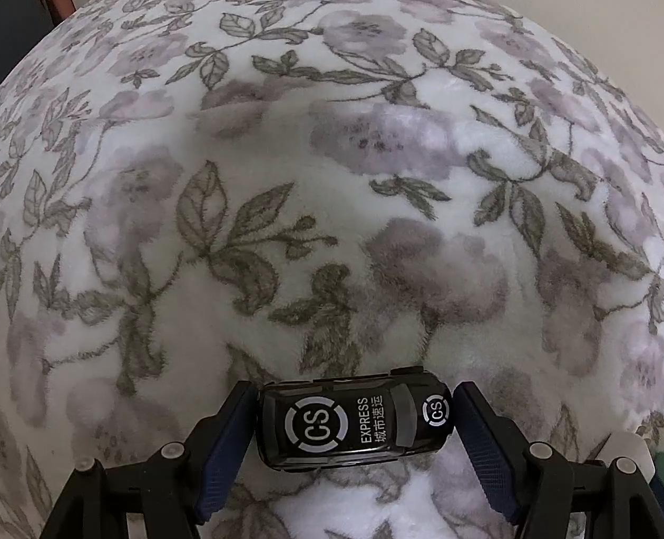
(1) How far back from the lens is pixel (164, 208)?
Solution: 5.5 in or so.
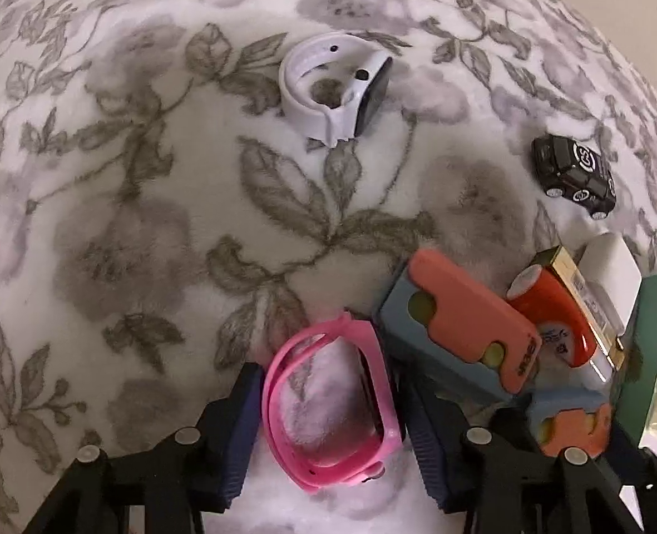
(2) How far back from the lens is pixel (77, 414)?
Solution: 4.2 in or so.
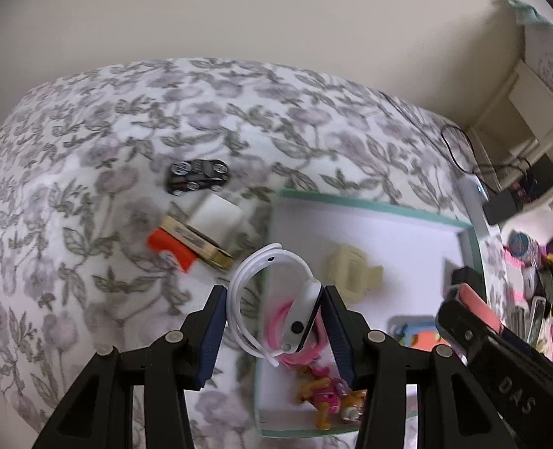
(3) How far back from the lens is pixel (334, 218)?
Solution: 10.3 in or so.
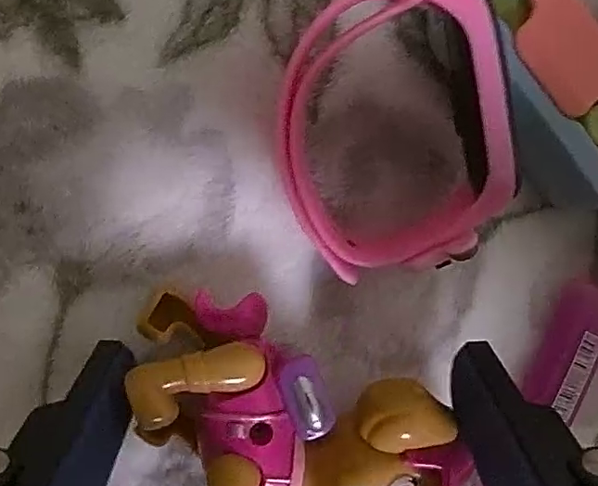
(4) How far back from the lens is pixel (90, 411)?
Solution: 3.6 in or so.
